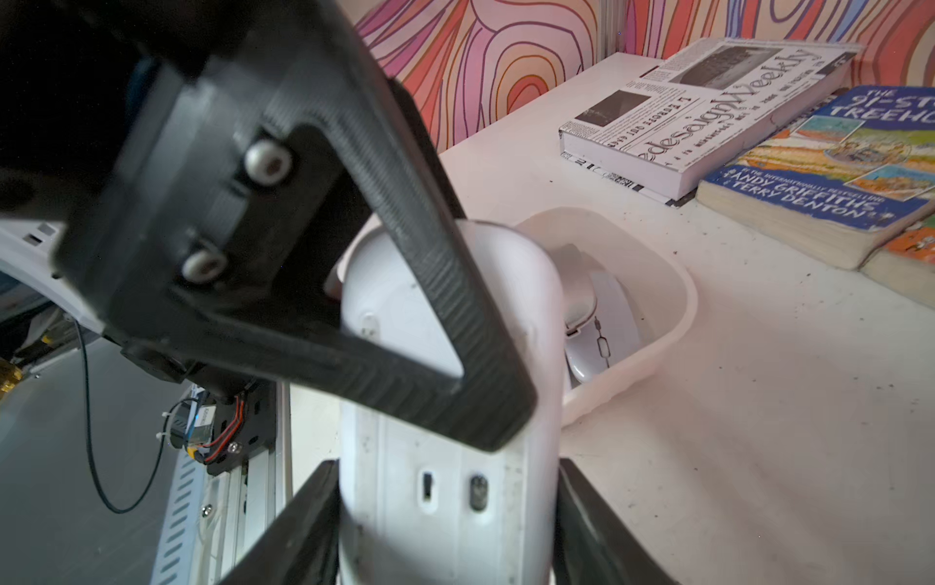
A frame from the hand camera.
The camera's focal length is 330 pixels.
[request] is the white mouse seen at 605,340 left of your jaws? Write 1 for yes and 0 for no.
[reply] 0
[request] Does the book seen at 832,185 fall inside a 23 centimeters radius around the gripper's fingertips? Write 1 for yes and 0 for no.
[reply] 0
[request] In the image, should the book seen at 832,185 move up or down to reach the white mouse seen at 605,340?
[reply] Down
